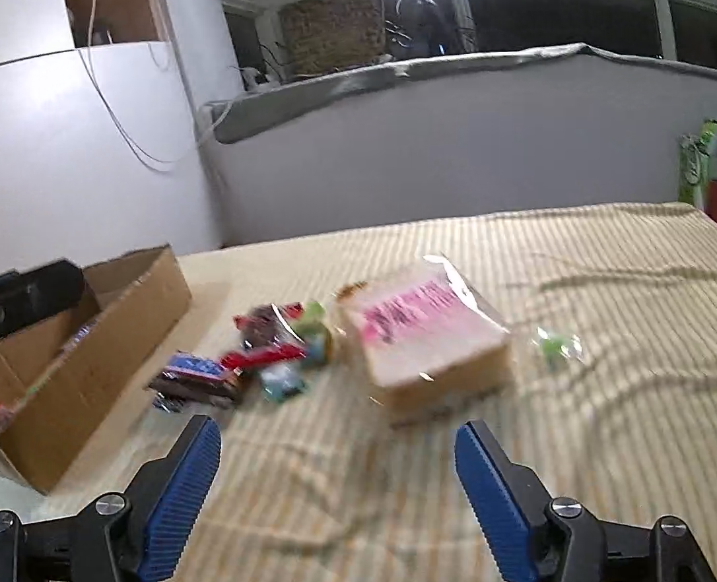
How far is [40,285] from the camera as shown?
0.373ft

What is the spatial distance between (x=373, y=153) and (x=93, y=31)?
717 mm

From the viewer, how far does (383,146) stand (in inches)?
31.23

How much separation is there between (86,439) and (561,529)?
0.953 ft

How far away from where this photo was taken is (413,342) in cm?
21.4

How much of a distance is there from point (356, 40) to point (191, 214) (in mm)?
911

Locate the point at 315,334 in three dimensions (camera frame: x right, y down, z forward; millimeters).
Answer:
(-27, 28, 260)

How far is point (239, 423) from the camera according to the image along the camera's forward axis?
226mm

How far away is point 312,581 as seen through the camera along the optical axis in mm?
135

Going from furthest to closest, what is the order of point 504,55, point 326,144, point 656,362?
point 326,144
point 504,55
point 656,362

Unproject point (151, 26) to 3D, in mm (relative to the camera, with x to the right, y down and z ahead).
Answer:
(-442, -600, 674)

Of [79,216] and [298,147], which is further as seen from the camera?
[298,147]

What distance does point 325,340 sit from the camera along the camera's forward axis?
258mm

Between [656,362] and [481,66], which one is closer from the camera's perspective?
[656,362]

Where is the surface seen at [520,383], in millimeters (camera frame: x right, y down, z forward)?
(92, 50, 212)

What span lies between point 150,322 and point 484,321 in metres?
0.266

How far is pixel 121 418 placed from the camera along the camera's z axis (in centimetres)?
24.5

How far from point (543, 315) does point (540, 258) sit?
83 mm

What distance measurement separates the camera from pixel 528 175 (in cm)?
77.2

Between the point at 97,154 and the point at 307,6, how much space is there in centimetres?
107.0

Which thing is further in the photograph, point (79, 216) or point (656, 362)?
point (79, 216)

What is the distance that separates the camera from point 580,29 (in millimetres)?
1122

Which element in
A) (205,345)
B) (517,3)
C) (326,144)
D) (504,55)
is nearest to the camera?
(205,345)
